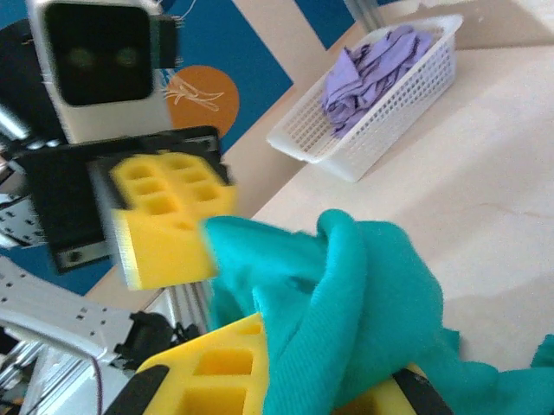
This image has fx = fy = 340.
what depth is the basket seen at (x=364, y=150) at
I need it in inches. 22.5in.
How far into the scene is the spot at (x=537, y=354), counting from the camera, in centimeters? 29.1cm.
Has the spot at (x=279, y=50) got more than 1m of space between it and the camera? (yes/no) No.
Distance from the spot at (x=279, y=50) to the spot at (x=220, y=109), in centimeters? 18.3cm.
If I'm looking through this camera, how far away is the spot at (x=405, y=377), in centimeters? 6.1cm.
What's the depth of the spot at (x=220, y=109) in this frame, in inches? 28.9in.
